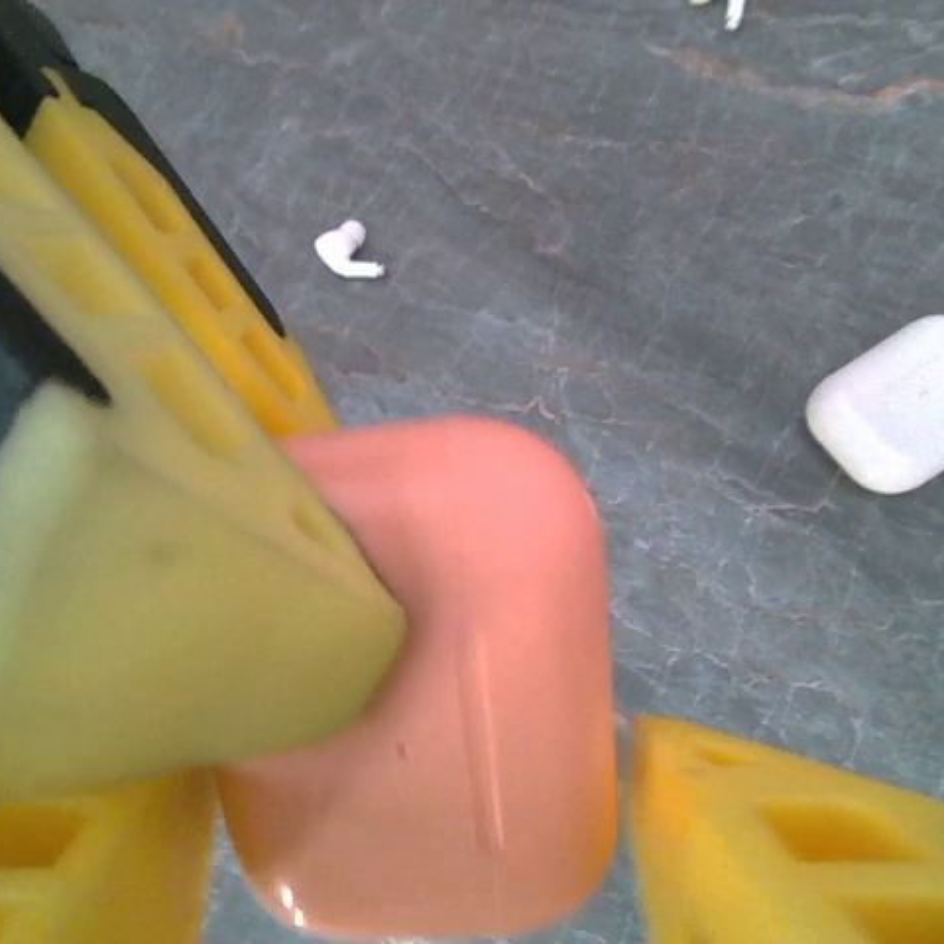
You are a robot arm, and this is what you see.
Question: If the photo were flipped vertically, which side would the white case seen at (x=919, y=402) be on, left or right?
Answer: right

Question: Splitting the photo down the middle, which half would be safe to throw away if the white case seen at (x=919, y=402) is needed, right or left?
Answer: left

